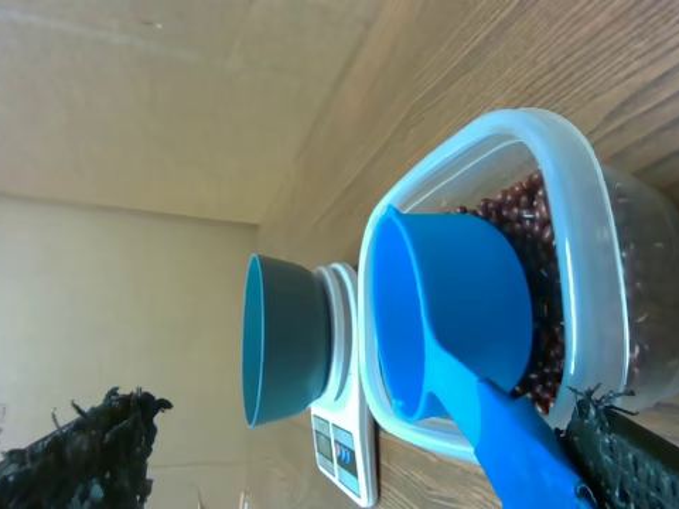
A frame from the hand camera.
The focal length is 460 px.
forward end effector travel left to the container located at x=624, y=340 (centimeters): 2.1
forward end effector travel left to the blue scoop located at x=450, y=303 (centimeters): 6.8
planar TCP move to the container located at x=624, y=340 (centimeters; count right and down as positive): [6.3, -0.6]
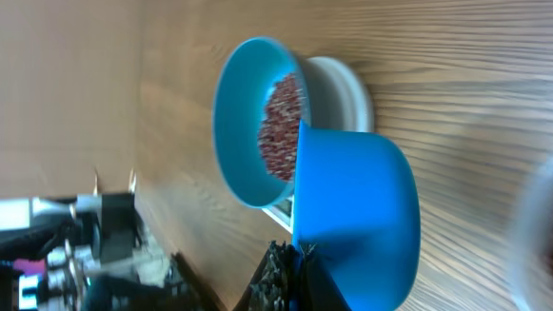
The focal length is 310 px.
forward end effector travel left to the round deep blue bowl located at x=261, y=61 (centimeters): 28.0
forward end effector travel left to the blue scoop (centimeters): 2.2
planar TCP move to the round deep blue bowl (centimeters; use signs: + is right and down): [-4.5, -1.8]
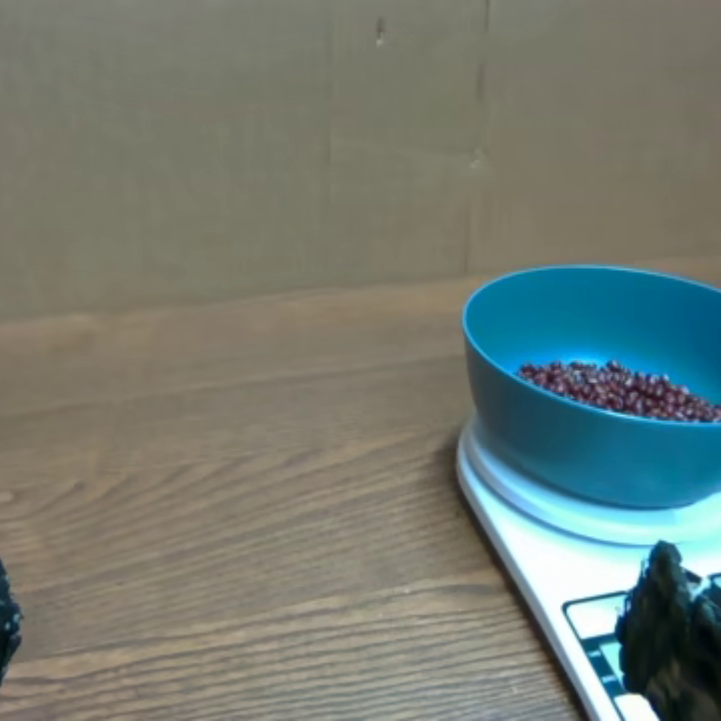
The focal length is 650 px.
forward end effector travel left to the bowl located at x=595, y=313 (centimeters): 30.2
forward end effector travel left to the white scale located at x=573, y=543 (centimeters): 16.9
